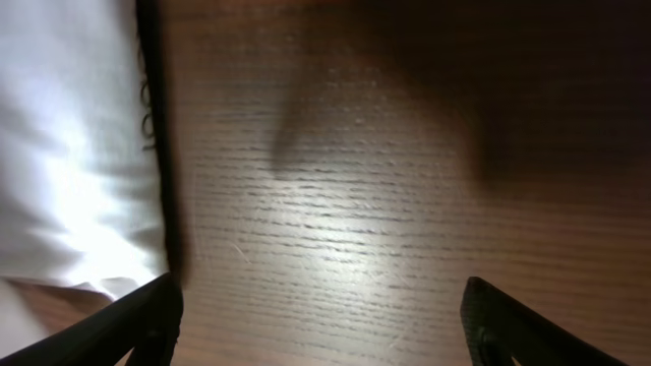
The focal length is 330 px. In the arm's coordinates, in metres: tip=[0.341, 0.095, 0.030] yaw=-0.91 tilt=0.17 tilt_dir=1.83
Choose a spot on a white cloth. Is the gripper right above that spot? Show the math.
White cloth: at (82, 217)
Spot straight below the gripper: (338, 231)
Gap right in the picture ≈ -0.117 m
Gap up in the picture ≈ -0.003 m
Picture right, in the arm's axes = (cos(yaw), sin(yaw)) = (cos(-0.91), sin(-0.91)) = (0.614, -0.790)
Picture up, in the arm's axes = (-sin(yaw), cos(yaw)) = (0.790, 0.614)
Move = gap right * picture right + gap up * picture up = -0.117 * (0.614, -0.790) + (-0.003) * (0.790, 0.614) = (-0.074, 0.091) m
Target = tip + move = (0.341, 0.095) + (-0.074, 0.091) = (0.267, 0.186) m
Distance to move = sqrt((-0.074)^2 + 0.091^2) = 0.117 m
Lined up (within 0.02 m)? 0.117 >= 0.02, so no
